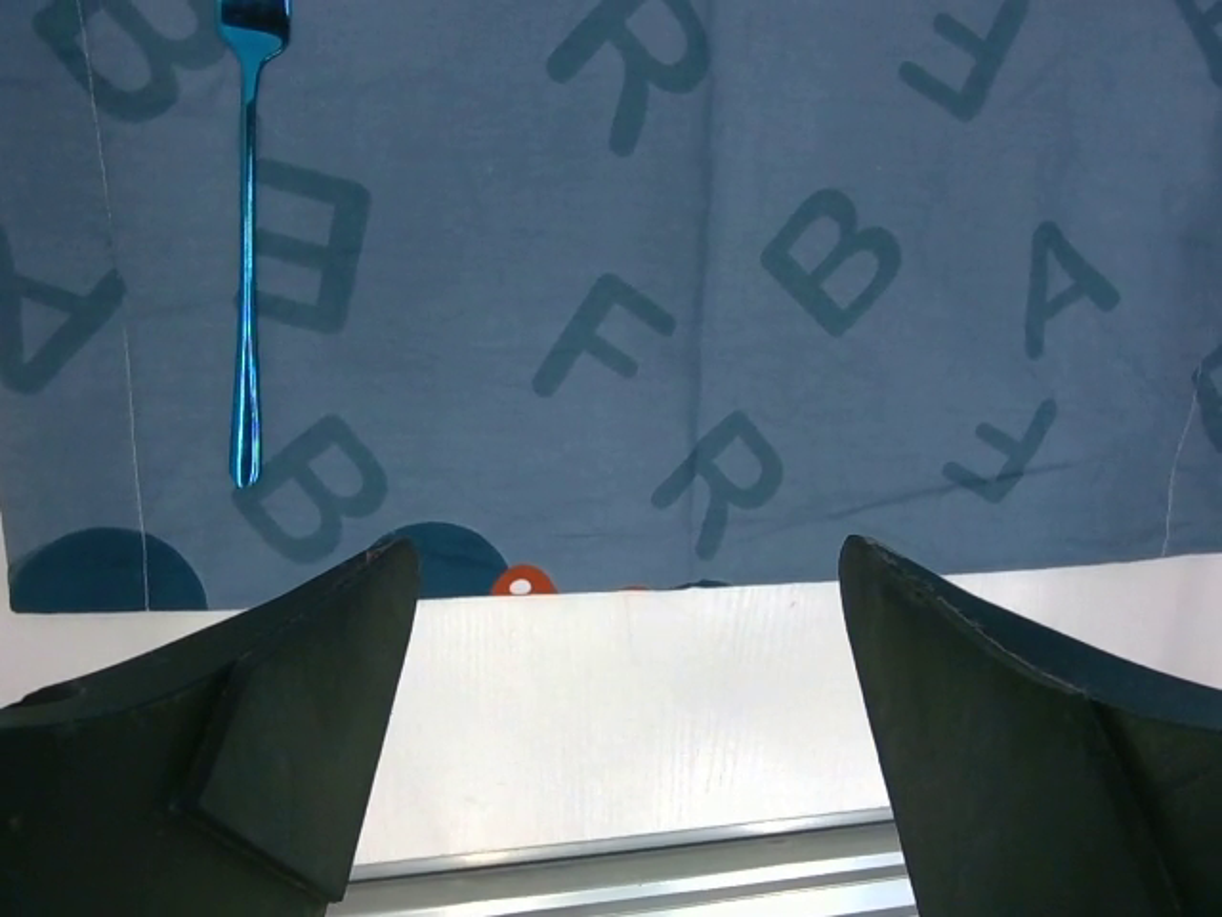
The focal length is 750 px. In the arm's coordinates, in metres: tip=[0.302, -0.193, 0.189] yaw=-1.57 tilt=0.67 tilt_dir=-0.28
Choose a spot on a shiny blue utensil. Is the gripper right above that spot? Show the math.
Shiny blue utensil: pixel (252, 27)
Going straight down, the gripper lands at: (544, 417)
Gap right in the picture ≈ -0.098 m
Gap up in the picture ≈ 0.142 m
Picture right, in the arm's axes = (cos(yaw), sin(yaw)) = (cos(-1.57), sin(-1.57)) = (0.001, -1.000)
Picture up, in the arm's axes = (-sin(yaw), cos(yaw)) = (1.000, 0.001)
Move = gap right · picture right + gap up · picture up = -0.098 · (0.001, -1.000) + 0.142 · (1.000, 0.001) = (0.142, 0.098) m
New position = tip + move = (0.302, -0.193) + (0.142, 0.098) = (0.444, -0.095) m
Distance to move = √(0.142² + 0.098²) = 0.173 m
Lined up (within 0.02 m)? 0.173 ≥ 0.02, so no
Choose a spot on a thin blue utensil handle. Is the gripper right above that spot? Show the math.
Thin blue utensil handle: pixel (243, 434)
Going straight down, the gripper lands at: (544, 417)
Gap right in the picture ≈ -0.119 m
Gap up in the picture ≈ -0.003 m
Picture right, in the arm's axes = (cos(yaw), sin(yaw)) = (cos(-1.57), sin(-1.57)) = (0.001, -1.000)
Picture up, in the arm's axes = (-sin(yaw), cos(yaw)) = (1.000, 0.001)
Move = gap right · picture right + gap up · picture up = -0.119 · (0.001, -1.000) + (-0.003) · (1.000, 0.001) = (-0.003, 0.119) m
New position = tip + move = (0.302, -0.193) + (-0.003, 0.119) = (0.299, -0.074) m
Distance to move = √((-0.003)² + 0.119²) = 0.119 m
Lined up (within 0.02 m)? 0.119 ≥ 0.02, so no
